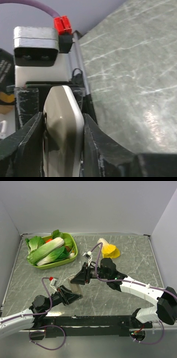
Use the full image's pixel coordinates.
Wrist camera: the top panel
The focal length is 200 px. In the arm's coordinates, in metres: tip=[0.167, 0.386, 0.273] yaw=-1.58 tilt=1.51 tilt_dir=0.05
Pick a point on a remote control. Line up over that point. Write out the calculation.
Remote control: at (62, 144)
Going straight down, the gripper lands at: (63, 117)
Gap right in the picture: about 0.012 m
Gap up in the picture: about -0.028 m
Picture right, in the arm's axes = (cos(yaw), sin(yaw)) = (cos(-1.58), sin(-1.58)) = (-0.009, -1.000)
Picture up, in the arm's axes = (-sin(yaw), cos(yaw)) = (1.000, -0.009)
Move = gap right * picture right + gap up * picture up = 0.012 * (-0.009, -1.000) + (-0.028) * (1.000, -0.009) = (-0.028, -0.012) m
New position = tip + move = (0.167, 0.386) + (-0.028, -0.012) = (0.139, 0.374) m
Distance to move = sqrt((-0.028)^2 + (-0.012)^2) = 0.030 m
Lined up to begin with (within 0.02 m)? 0.030 >= 0.02, so no
